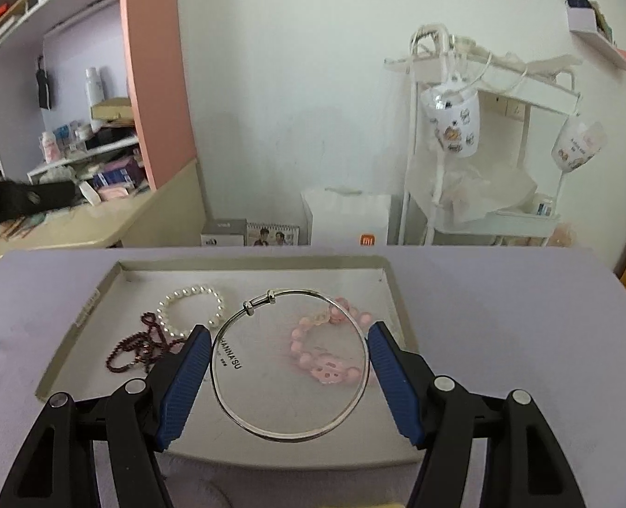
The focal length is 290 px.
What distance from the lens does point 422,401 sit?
2.76 inches

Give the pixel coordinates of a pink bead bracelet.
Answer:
[328,348]

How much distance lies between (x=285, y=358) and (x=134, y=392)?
15.7 cm

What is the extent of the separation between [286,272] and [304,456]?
0.580ft

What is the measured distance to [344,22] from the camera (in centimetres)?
53.4

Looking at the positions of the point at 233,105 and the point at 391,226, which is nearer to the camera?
the point at 233,105

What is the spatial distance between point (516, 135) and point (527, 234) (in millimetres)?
356

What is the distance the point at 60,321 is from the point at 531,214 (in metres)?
0.859

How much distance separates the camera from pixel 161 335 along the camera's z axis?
0.733 ft

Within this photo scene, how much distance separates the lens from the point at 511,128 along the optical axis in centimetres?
64.9

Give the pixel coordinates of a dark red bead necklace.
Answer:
[137, 348]

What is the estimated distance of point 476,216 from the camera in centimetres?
44.6

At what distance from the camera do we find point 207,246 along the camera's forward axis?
0.561 meters

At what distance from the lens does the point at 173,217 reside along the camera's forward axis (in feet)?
2.022

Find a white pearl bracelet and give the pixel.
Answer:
(188, 300)

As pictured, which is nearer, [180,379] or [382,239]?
[180,379]

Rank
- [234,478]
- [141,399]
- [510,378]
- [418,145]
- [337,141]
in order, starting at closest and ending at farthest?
1. [141,399]
2. [234,478]
3. [510,378]
4. [418,145]
5. [337,141]

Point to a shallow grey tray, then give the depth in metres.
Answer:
[392, 288], 0.255 metres

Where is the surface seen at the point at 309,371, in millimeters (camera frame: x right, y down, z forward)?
(-2, 88, 201)

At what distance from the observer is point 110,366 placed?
7.45 inches

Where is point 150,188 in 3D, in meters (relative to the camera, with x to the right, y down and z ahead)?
(-0.357, -0.147, 0.547)

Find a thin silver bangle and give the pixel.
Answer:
[244, 410]
